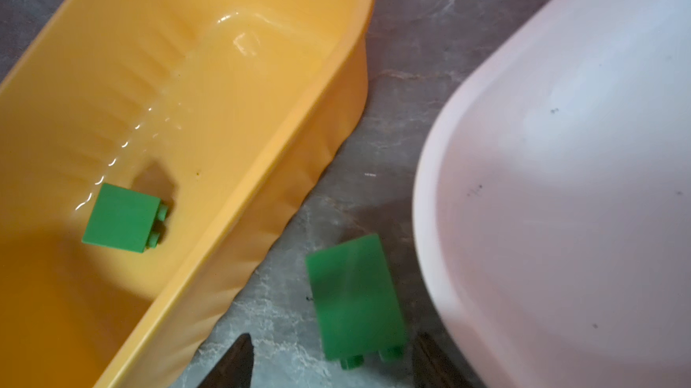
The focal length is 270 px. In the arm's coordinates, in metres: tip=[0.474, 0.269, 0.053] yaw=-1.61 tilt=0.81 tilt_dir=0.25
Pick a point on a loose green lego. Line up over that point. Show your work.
Loose green lego: at (355, 297)
Where the gripper would land: (331, 347)
Error right in the picture ≈ 0.010 m
Error up in the picture ≈ 0.016 m
Picture right, in the arm's axes = (cos(yaw), sin(yaw)) = (cos(-1.61), sin(-1.61)) = (-0.039, -0.999)
Picture up, in the arm's axes = (-sin(yaw), cos(yaw)) = (0.999, -0.039)
Move = error right × picture right + error up × picture up = 0.010 × (-0.039, -0.999) + 0.016 × (0.999, -0.039) = (0.016, -0.011) m
Target = tip + move = (0.474, 0.269) + (0.016, -0.011) = (0.490, 0.258) m
Distance to move = √(0.016² + (-0.011)²) = 0.019 m
Lined up already (within 0.02 m)? 0.019 < 0.02, so yes
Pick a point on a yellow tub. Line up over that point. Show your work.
Yellow tub: at (242, 92)
Where the gripper would land: (331, 347)
Error right in the picture ≈ -0.065 m
Error up in the picture ≈ 0.137 m
Picture right, in the arm's axes = (cos(yaw), sin(yaw)) = (cos(-1.61), sin(-1.61)) = (-0.039, -0.999)
Picture up, in the arm's axes = (-sin(yaw), cos(yaw)) = (0.999, -0.039)
Move = error right × picture right + error up × picture up = -0.065 × (-0.039, -0.999) + 0.137 × (0.999, -0.039) = (0.139, 0.060) m
Target = tip + move = (0.474, 0.269) + (0.139, 0.060) = (0.613, 0.329) m
Distance to move = √(0.139² + 0.060²) = 0.151 m
Lined up already (within 0.02 m)? 0.151 ≥ 0.02, so no
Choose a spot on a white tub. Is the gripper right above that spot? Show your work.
White tub: at (569, 175)
Where the gripper would land: (331, 347)
Error right in the picture ≈ 0.101 m
Error up in the picture ≈ 0.062 m
Picture right, in the arm's axes = (cos(yaw), sin(yaw)) = (cos(-1.61), sin(-1.61)) = (-0.039, -0.999)
Picture up, in the arm's axes = (-sin(yaw), cos(yaw)) = (0.999, -0.039)
Move = error right × picture right + error up × picture up = 0.101 × (-0.039, -0.999) + 0.062 × (0.999, -0.039) = (0.058, -0.103) m
Target = tip + move = (0.474, 0.269) + (0.058, -0.103) = (0.532, 0.166) m
Distance to move = √(0.058² + (-0.103)²) = 0.118 m
Lined up (within 0.02 m)? 0.118 ≥ 0.02, so no
